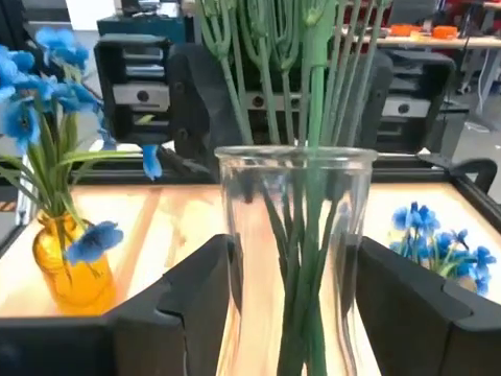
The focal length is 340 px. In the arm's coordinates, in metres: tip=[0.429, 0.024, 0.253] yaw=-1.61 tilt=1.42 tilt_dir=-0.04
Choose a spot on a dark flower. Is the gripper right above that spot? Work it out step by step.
Dark flower: at (100, 238)
Spot straight below the gripper: (295, 247)
Error right in the picture: about -0.106 m
Error up in the picture: about 0.072 m
Picture right, in the arm's axes = (cos(yaw), sin(yaw)) = (cos(-1.61), sin(-1.61)) = (-0.039, -0.999)
Picture up, in the arm's axes = (-sin(yaw), cos(yaw)) = (0.999, -0.039)
Move = error right * picture right + error up * picture up = -0.106 * (-0.039, -0.999) + 0.072 * (0.999, -0.039) = (0.076, 0.103) m
Goal = tip + move = (0.429, 0.024) + (0.076, 0.103) = (0.505, 0.127) m
Length of the move = sqrt(0.076^2 + 0.103^2) = 0.128 m
Lined up (within 0.02 m)? 0.128 >= 0.02, so no
